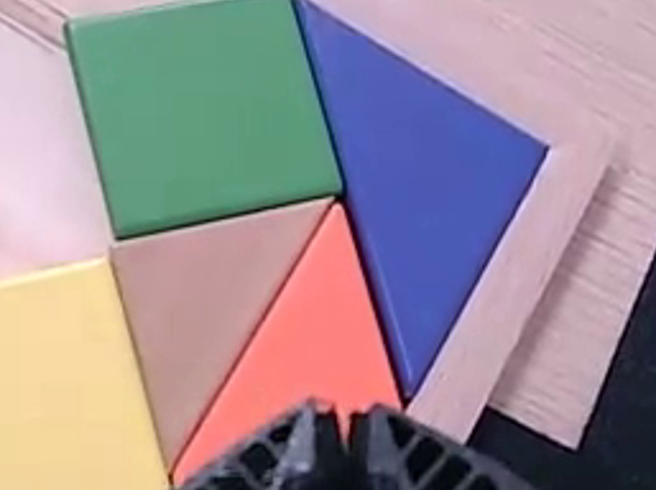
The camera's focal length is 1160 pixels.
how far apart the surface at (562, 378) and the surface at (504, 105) 5 centimeters
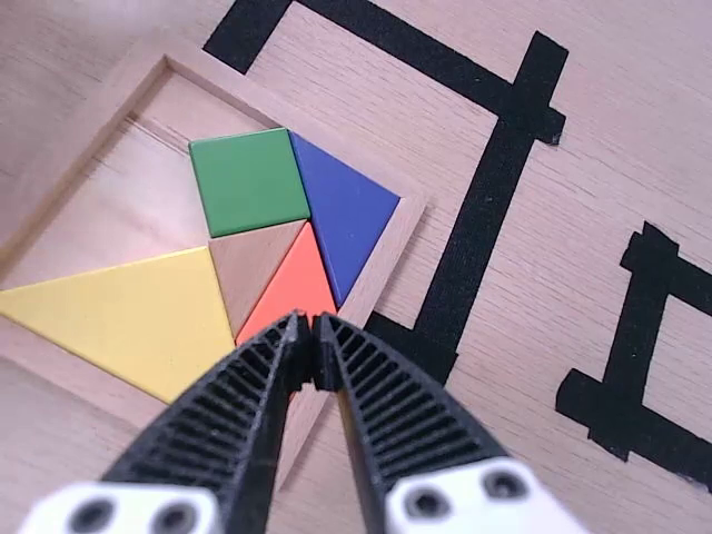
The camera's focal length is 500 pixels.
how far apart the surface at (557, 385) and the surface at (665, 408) 5 centimeters
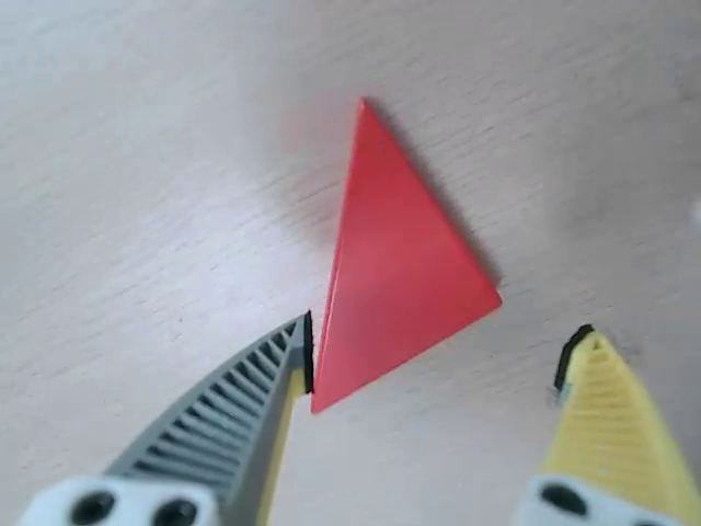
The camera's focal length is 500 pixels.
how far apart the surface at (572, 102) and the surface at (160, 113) 10 centimeters
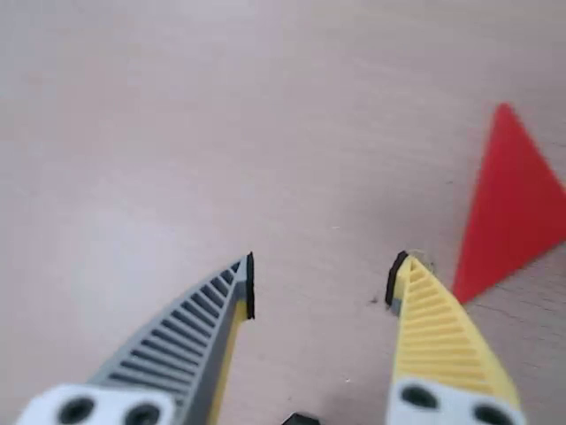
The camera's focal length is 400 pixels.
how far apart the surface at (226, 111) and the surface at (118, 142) 6 centimeters
